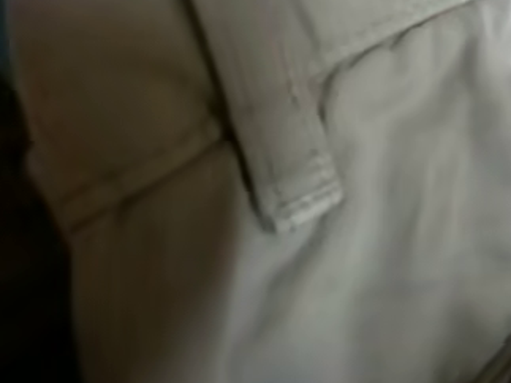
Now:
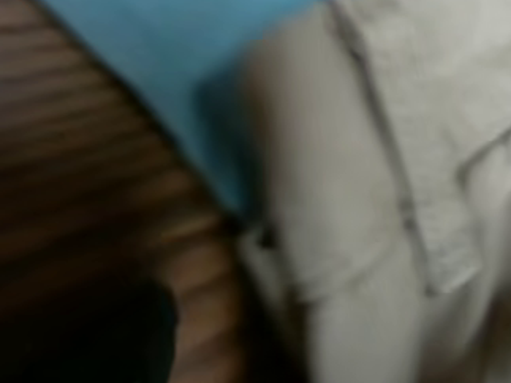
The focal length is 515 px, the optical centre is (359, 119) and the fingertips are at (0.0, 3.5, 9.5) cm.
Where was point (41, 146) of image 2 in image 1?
out of view
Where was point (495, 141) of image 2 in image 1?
[381, 44]
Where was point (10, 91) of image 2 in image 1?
out of view
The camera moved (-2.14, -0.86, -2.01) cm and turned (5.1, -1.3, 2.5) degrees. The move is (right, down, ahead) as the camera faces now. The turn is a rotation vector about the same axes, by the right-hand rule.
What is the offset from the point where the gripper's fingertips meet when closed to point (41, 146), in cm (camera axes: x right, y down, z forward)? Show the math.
In image 1: out of view, so can't triangulate
Depth by eye ≈ 8.6 cm
Right of the camera = (x - centre x) · depth / focal length = (41 - 359) · 8.6 / 515 = -5.3 cm
Down from the camera = (y - centre y) · depth / focal length = (146 - 119) · 8.6 / 515 = 0.5 cm
Offset = (right, down, depth) - fingertips = (-5.3, 0.5, 8.6) - (0.0, 3.5, 9.5) = (-5.3, -3.0, -0.9) cm
Is that point where the fingertips would close? no
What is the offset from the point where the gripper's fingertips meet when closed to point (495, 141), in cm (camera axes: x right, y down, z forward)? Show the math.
In image 1: (381, 44)
Lens distortion: small
Without the rotation = (381, 44) rotated by (-5.1, 1.3, -2.5) degrees = (390, 89)
Disparity in x = 390 - 495 = -105 px
Pixels from centre = 390 - 359 = 31 px
Depth = (focal length · move right - pixels from centre · move ahead) / disparity = (515 · (-2.14) - 31 · (-2.01)) / (-105) = (-1102.1 - (-62.31)) / (-105) = -1039.79 / (-105) = 9.9 cm
Right of the camera = (x - centre x) · depth / focal length = (495 - 359) · 9.9 / 515 = 2.6 cm
Down from the camera = (y - centre y) · depth / focal length = (141 - 119) · 9.9 / 515 = 0.4 cm
Offset = (right, down, depth) - fingertips = (2.6, 0.4, 9.9) - (0.0, 3.5, 9.5) = (2.6, -3.1, 0.4) cm
Is that point where the fingertips would close? no
